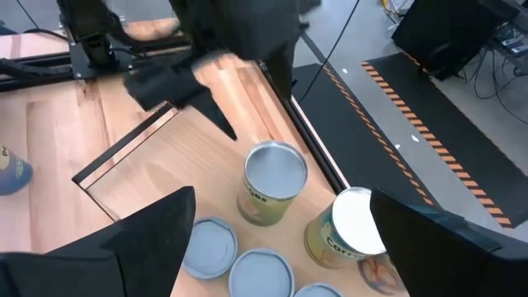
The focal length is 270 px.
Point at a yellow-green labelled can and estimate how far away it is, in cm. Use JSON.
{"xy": [275, 168], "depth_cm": 28.3}
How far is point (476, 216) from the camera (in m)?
1.586
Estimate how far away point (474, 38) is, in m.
1.867
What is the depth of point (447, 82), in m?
2.200
